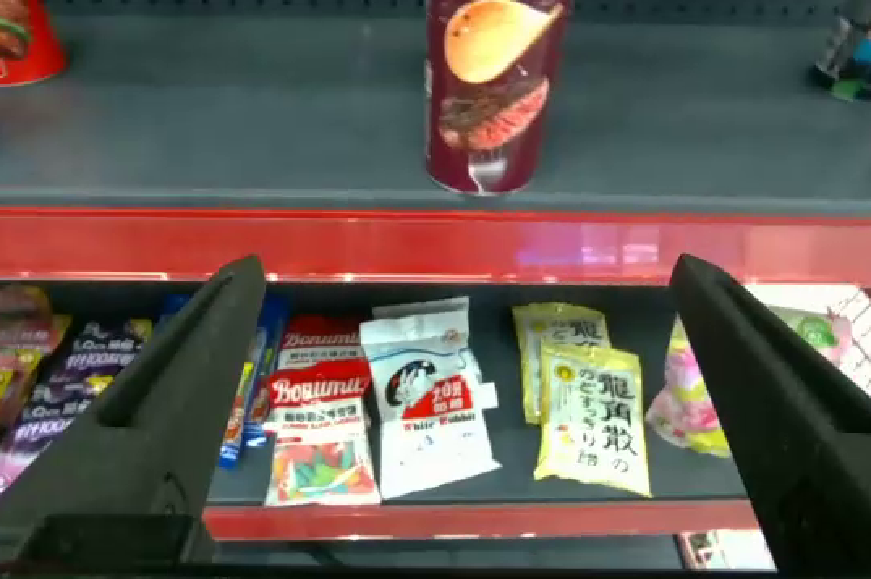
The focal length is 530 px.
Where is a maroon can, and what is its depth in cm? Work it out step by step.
Location: (494, 89)
Opposite edges: (429, 97), (549, 97)
Size in pixels = 549 − 429 = 120 px
True size ≈ 6.0 cm
Depth = focal length × true size / size in pixels = 530 × 6.0 / 120 = 26.5 cm
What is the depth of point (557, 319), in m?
0.75
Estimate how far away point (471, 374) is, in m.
0.65
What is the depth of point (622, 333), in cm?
76.2
